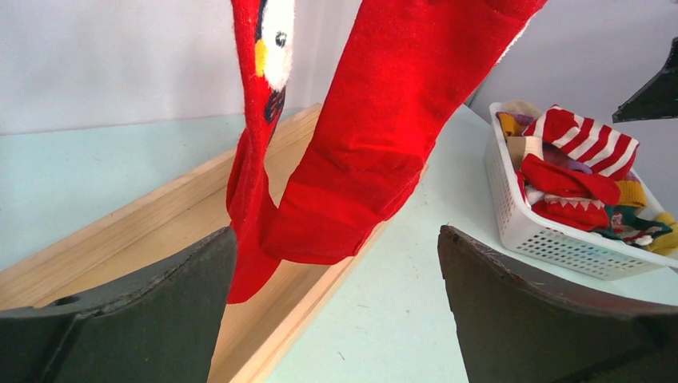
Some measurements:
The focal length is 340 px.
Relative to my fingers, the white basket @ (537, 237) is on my right.
